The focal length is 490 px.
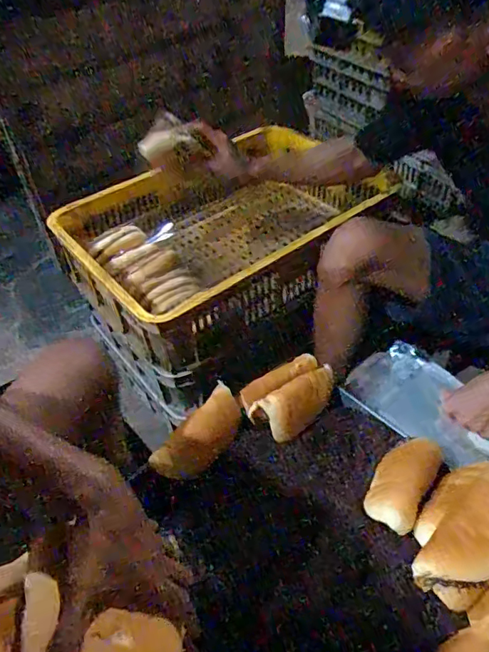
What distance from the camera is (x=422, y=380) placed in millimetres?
845

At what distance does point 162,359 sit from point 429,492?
1.526 ft

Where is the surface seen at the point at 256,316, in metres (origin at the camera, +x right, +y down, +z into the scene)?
(0.023, -0.018, 0.923)

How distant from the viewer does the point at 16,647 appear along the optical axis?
0.372 m

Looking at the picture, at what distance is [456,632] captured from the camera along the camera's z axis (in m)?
0.542

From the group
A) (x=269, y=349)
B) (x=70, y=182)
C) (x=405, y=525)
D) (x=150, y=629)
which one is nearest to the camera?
(x=150, y=629)

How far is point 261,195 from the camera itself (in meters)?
1.165

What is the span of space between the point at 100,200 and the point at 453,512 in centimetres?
85.1

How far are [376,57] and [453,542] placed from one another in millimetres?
952

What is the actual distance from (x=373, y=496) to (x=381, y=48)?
2.911 ft

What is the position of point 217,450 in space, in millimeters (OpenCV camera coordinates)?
(-40, 180, 714)

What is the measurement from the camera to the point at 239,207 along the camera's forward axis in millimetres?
1185

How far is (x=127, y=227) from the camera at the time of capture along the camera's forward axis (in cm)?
100.9

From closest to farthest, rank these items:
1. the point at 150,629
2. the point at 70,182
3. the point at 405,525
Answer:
the point at 150,629
the point at 405,525
the point at 70,182

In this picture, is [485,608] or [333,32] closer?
[485,608]

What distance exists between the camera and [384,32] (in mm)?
983

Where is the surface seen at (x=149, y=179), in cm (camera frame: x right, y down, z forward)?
(-19.7, -30.4, 102.5)

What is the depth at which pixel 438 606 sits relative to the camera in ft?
1.871

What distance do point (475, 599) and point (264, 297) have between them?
1.820 ft

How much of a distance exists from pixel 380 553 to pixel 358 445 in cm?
15.9

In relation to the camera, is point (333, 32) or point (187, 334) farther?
point (333, 32)

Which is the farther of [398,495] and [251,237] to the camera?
[251,237]

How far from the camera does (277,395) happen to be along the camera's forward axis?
28.76 inches
